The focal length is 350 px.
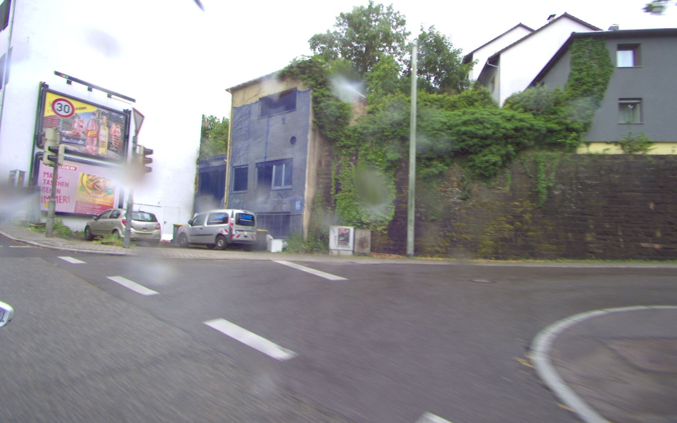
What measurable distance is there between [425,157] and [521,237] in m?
5.92

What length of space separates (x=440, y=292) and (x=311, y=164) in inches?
475

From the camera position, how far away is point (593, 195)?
16.7 meters

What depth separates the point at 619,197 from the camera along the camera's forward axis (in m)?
16.5

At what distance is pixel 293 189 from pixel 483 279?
11440 millimetres

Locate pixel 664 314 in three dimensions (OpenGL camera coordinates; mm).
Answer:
(5115, -1422, -5477)

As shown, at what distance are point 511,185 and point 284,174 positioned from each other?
38.6 feet

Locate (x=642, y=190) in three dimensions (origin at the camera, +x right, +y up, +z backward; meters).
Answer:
(14.23, 1.38, -16.39)

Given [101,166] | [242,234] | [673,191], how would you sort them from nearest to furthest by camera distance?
1. [242,234]
2. [673,191]
3. [101,166]

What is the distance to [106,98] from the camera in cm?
1915

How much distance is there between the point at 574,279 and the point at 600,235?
8.55 m

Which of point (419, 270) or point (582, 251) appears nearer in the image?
point (419, 270)

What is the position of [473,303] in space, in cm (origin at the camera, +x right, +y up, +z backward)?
(258, -154, -673)

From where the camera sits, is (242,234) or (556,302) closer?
(556,302)

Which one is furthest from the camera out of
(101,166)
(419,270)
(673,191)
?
(101,166)

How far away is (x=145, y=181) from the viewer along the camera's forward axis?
20695 mm

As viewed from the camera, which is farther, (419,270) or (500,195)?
(500,195)

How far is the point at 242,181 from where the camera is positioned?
92.4 ft

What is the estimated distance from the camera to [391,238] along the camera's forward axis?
17348 millimetres

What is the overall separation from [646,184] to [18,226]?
26667mm

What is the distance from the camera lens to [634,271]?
12390 millimetres

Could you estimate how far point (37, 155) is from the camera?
1659 cm

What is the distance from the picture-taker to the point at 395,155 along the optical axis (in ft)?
59.3
